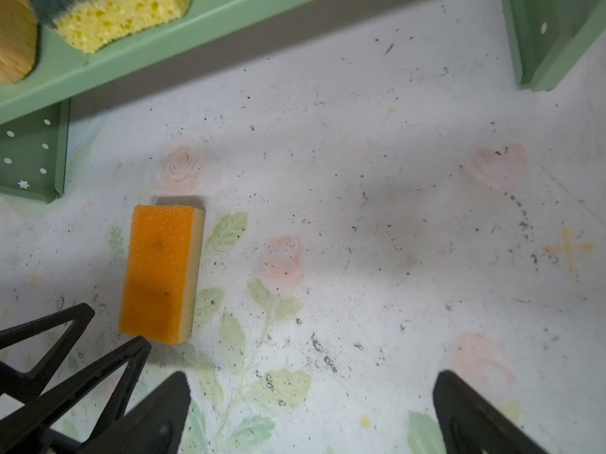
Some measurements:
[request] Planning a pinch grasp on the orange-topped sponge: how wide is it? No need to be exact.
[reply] 70 mm.
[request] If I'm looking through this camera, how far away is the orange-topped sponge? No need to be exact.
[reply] 235 mm.
